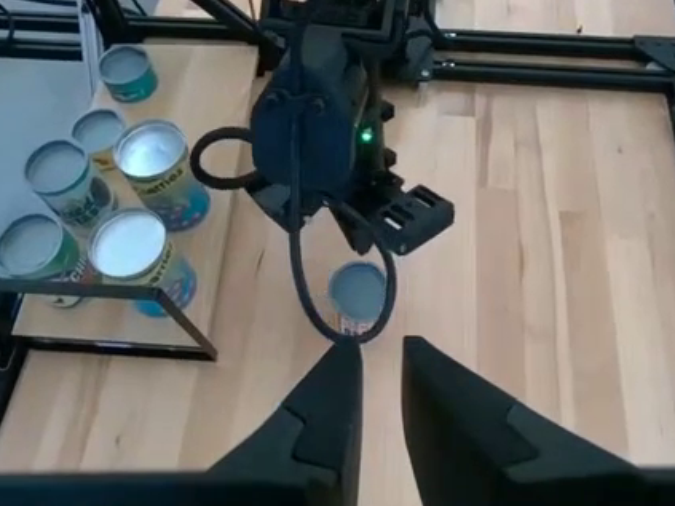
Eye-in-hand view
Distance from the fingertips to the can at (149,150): 44 cm.
